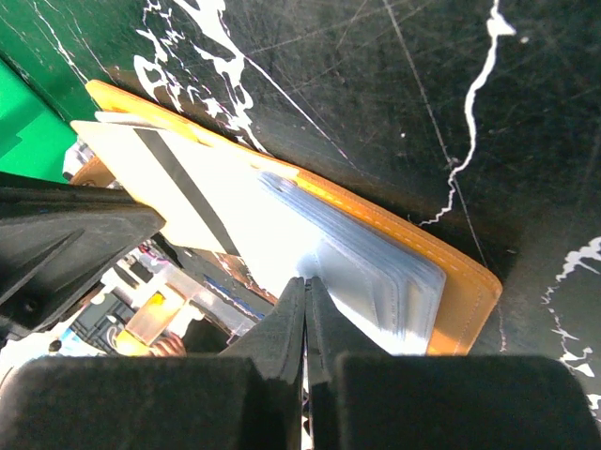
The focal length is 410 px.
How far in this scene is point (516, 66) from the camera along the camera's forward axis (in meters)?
0.052

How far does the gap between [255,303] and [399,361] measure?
0.350 meters

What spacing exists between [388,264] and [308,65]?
0.167 ft

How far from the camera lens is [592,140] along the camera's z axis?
0.175ft

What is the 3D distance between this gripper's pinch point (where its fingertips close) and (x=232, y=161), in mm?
53

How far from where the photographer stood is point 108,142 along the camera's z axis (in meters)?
0.149

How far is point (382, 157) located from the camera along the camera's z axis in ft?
0.280

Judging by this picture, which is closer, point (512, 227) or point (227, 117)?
point (512, 227)

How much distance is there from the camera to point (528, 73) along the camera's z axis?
52mm

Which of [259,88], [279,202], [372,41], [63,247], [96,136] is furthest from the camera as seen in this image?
[63,247]

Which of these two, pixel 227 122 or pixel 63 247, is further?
pixel 63 247

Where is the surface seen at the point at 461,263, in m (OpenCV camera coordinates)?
(0.036, 0.009, 0.090)

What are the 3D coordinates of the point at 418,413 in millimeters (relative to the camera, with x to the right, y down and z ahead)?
(9, 14, 30)

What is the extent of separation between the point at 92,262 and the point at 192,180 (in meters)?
0.090

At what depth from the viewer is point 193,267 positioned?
1.442 feet

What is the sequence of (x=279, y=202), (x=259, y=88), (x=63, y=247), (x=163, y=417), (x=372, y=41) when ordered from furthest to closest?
(x=63, y=247), (x=279, y=202), (x=259, y=88), (x=372, y=41), (x=163, y=417)

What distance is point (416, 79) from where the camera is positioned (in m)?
0.064

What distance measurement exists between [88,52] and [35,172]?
0.475 ft

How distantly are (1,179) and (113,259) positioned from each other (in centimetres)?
5.8

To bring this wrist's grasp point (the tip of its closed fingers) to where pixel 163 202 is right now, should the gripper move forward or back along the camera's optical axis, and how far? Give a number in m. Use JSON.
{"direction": "forward", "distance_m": 0.034}

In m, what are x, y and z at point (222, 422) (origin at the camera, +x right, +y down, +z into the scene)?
(-0.006, 0.015, 0.031)

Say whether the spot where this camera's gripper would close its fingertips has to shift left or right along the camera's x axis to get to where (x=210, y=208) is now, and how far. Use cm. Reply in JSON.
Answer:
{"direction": "left", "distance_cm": 3.7}

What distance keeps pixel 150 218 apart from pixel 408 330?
134 millimetres

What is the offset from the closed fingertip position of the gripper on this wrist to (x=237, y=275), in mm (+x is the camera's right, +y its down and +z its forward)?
(-50, 17, 161)

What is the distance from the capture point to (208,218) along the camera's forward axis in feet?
0.555

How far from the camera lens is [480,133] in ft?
0.211

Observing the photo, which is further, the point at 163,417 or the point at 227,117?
the point at 227,117
